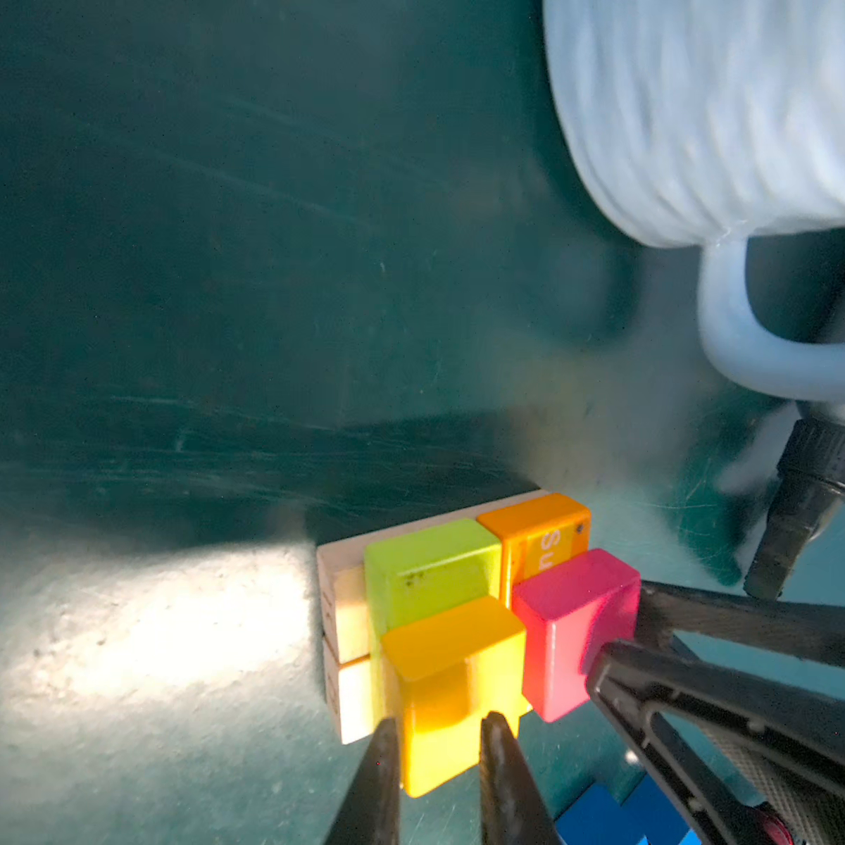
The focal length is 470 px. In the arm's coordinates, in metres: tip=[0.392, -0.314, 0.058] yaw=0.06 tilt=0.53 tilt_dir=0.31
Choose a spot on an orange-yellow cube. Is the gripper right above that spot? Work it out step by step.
Orange-yellow cube: pixel (453, 658)
Going straight down, the gripper lands at: (428, 732)
Offset right in the image ~ 0.007 m
Offset up in the image ~ 0.013 m
Image right, in the arm's axes = (cos(yaw), sin(yaw)) = (cos(0.06), sin(0.06)) = (0.998, 0.060)
Image up, in the arm's axes = (-sin(yaw), cos(yaw)) = (-0.060, 0.998)
Move = offset right * image right + offset up * image up = 0.007 * (0.998, 0.060) + 0.013 * (-0.060, 0.998) = (0.006, 0.013) m
Goal = tip + move = (0.392, -0.314) + (0.006, 0.013) = (0.398, -0.301) m
Length of the move = sqrt(0.006**2 + 0.013**2) = 0.014 m
Lined up (within 0.02 m)? 0.014 < 0.02, so yes
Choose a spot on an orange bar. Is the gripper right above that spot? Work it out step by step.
Orange bar: pixel (539, 534)
Going straight down, the gripper lands at: (428, 732)
Offset right in the image ~ 0.041 m
Offset up in the image ~ 0.024 m
Image right, in the arm's axes = (cos(yaw), sin(yaw)) = (cos(0.06), sin(0.06)) = (0.998, 0.060)
Image up, in the arm's axes = (-sin(yaw), cos(yaw)) = (-0.060, 0.998)
Move = offset right * image right + offset up * image up = 0.041 * (0.998, 0.060) + 0.024 * (-0.060, 0.998) = (0.039, 0.026) m
Goal = tip + move = (0.392, -0.314) + (0.039, 0.026) = (0.431, -0.288) m
Length of the move = sqrt(0.039**2 + 0.026**2) = 0.047 m
Lined up (within 0.02 m)? 0.047 >= 0.02, so no
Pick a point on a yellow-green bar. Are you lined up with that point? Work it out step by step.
Yellow-green bar: pixel (430, 572)
Going straight down, the gripper lands at: (428, 732)
Offset right in the image ~ 0.008 m
Offset up in the image ~ 0.024 m
Image right, in the arm's axes = (cos(yaw), sin(yaw)) = (cos(0.06), sin(0.06)) = (0.998, 0.060)
Image up, in the arm's axes = (-sin(yaw), cos(yaw)) = (-0.060, 0.998)
Move = offset right * image right + offset up * image up = 0.008 * (0.998, 0.060) + 0.024 * (-0.060, 0.998) = (0.007, 0.024) m
Goal = tip + move = (0.392, -0.314) + (0.007, 0.024) = (0.399, -0.290) m
Length of the move = sqrt(0.007**2 + 0.024**2) = 0.025 m
Lined up (within 0.02 m)? 0.025 >= 0.02, so no
